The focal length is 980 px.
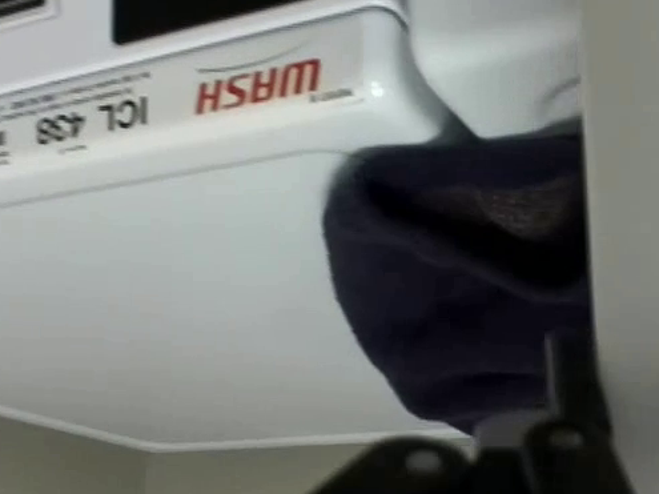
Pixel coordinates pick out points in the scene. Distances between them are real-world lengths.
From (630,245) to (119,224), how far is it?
36.5 centimetres

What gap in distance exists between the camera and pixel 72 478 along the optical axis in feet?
3.251

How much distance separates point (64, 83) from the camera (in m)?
0.436

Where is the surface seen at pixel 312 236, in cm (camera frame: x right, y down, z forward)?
(-0.7, -0.5, 47.4)

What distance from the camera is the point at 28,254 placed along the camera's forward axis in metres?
0.533

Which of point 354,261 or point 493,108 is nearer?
point 493,108

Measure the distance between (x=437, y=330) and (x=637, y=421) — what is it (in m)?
0.326

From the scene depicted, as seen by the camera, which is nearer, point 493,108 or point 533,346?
point 493,108

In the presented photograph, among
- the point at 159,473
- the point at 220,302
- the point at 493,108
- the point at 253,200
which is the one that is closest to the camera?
the point at 493,108

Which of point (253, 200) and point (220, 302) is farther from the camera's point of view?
point (220, 302)

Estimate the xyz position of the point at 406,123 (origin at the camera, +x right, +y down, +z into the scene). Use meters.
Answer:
(0.030, -0.047, 0.373)

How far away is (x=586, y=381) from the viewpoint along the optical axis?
0.145 metres

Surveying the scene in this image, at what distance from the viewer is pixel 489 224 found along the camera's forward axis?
40.6 centimetres

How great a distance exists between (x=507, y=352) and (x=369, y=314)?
69 mm

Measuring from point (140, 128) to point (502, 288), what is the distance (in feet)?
0.549

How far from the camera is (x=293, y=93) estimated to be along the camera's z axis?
1.228ft

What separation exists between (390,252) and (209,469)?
633mm

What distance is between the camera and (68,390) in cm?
81.1

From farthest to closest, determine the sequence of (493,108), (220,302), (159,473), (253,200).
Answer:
1. (159,473)
2. (220,302)
3. (253,200)
4. (493,108)

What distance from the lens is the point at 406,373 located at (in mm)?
499

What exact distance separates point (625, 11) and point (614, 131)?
0.79 inches

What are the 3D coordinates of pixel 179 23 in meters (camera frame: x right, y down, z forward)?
(-0.059, -0.090, 0.409)

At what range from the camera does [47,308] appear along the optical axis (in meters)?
0.613
